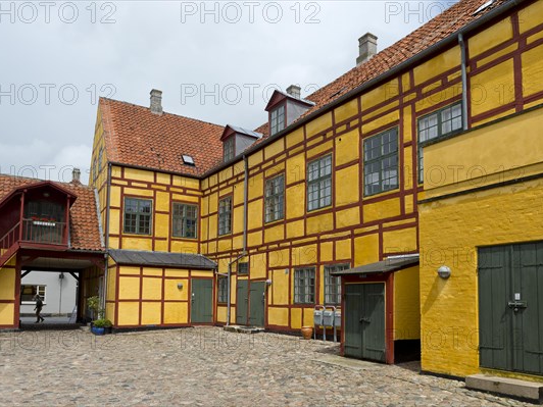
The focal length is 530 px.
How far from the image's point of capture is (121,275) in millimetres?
19361

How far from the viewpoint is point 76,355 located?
494 inches

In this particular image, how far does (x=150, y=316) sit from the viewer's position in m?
19.9

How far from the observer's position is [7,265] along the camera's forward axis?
18.5 meters

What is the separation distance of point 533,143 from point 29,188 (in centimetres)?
1607

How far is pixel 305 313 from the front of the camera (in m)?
15.3

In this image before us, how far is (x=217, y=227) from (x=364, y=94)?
964 cm

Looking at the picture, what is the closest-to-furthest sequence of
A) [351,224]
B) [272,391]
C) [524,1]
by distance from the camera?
1. [272,391]
2. [524,1]
3. [351,224]

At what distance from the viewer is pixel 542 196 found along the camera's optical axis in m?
7.61

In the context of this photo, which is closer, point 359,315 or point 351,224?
point 359,315

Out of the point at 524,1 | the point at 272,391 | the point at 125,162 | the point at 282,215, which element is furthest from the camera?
the point at 125,162

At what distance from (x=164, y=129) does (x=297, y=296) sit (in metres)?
12.0

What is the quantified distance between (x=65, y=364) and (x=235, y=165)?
11.0m

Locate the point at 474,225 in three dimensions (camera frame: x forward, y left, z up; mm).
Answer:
(8609, -3284, -364)

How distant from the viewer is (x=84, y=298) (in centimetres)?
2468

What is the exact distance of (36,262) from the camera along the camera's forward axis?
74.8 ft

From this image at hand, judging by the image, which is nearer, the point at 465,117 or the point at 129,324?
the point at 465,117

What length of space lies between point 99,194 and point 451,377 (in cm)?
1729

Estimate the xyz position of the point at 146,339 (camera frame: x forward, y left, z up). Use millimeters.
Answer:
(16726, 3895, -4229)

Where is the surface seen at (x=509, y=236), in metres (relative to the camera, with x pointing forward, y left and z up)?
(7.99, -3.59, -0.49)

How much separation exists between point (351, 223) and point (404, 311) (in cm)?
375

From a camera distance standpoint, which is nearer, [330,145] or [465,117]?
[465,117]

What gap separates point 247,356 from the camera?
1199 centimetres
